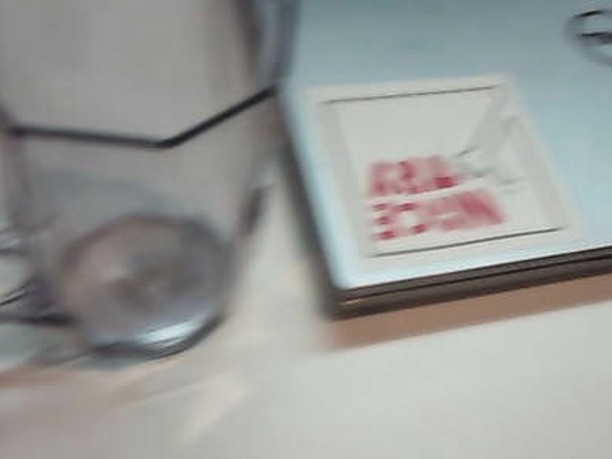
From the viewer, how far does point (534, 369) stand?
241 mm

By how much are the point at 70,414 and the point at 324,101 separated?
0.15m

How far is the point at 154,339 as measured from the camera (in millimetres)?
232

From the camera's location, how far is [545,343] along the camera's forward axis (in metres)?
0.25

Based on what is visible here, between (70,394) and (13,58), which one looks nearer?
(13,58)

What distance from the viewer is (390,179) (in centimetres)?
26.3

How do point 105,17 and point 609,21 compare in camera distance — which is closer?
point 105,17

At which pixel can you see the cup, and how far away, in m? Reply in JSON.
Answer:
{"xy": [112, 147], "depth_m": 0.152}

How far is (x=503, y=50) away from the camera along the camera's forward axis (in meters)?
0.32

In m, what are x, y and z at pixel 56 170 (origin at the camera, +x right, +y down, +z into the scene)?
(-0.053, -0.012, 0.159)

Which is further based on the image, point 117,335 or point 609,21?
point 609,21

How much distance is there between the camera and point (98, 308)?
210 mm

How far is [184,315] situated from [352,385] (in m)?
0.06

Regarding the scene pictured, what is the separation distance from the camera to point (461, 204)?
0.26 meters

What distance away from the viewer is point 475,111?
291mm

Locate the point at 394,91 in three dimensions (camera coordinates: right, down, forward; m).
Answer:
(0.036, -0.056, 0.293)

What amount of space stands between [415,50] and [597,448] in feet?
0.59
